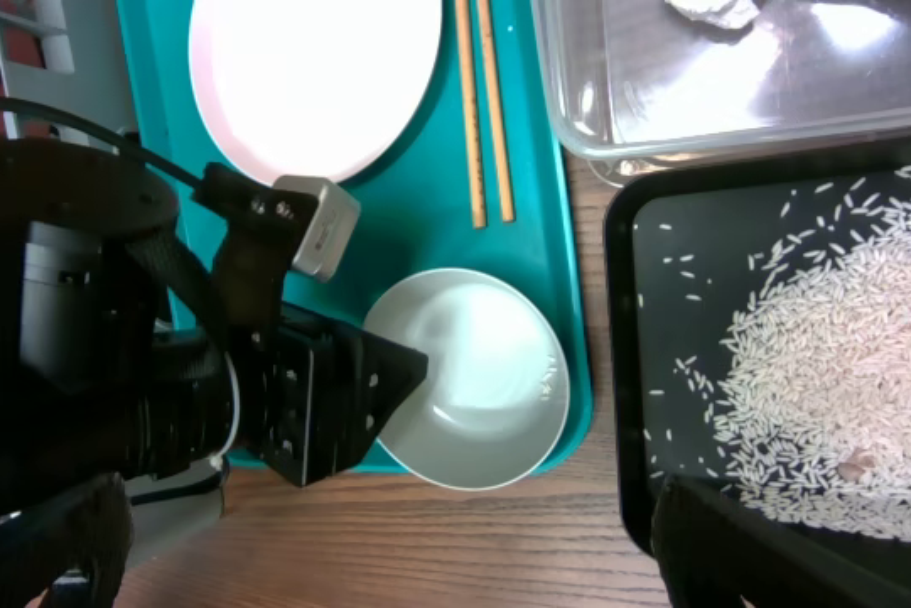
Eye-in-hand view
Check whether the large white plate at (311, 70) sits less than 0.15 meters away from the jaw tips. No.
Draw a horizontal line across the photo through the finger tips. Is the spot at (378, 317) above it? Yes.
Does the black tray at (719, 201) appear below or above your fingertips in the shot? Above.
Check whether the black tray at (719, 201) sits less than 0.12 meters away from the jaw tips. No.
